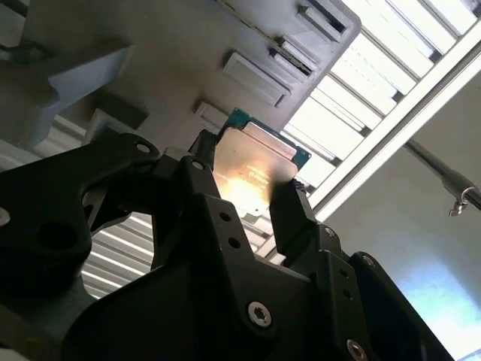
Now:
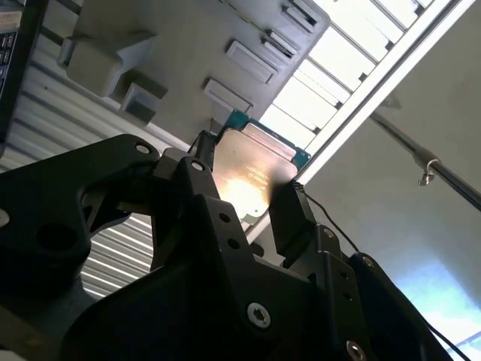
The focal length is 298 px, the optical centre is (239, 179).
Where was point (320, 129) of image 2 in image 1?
[341, 161]
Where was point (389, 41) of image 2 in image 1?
[437, 52]
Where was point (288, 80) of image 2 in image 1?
[304, 102]
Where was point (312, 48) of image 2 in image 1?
[335, 61]
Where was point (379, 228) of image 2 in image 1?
[386, 238]
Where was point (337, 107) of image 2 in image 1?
[363, 133]
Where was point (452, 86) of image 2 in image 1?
[467, 91]
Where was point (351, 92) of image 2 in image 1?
[382, 116]
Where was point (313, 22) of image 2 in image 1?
[341, 28]
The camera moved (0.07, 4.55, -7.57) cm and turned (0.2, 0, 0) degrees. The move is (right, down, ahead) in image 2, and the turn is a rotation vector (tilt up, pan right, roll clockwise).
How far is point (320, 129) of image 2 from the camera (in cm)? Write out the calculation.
Same point in image 1: (341, 161)
Lens distortion: small
Without the rotation = (341, 161) rotated by (-0.2, 0, 0) degrees = (341, 162)
Shift in y = 162 - 129 = 33 px
Pixels from centre = 162 - 179 = -17 px
Depth = (focal length * move down - pixels from centre * move ahead) / shift = (298 * 4.55 - (-17) * (-7.57)) / 33 = (1355.9 - 128.69) / 33 = 1227.21 / 33 = 37.2 cm
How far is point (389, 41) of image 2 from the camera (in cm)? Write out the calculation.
Same point in image 1: (437, 52)
Lens distortion: small
Without the rotation = (437, 52) rotated by (-0.2, 0, 0) degrees = (437, 53)
Shift in x = 437 - 389 = 48 px
Pixels from centre = 437 - 239 = 198 px
Depth = (focal length * move right - pixels from centre * move ahead) / shift = (298 * 0.07 - 198 * (-7.57)) / 48 = (20.86 - (-1498.86)) / 48 = 1519.72 / 48 = 31.7 cm
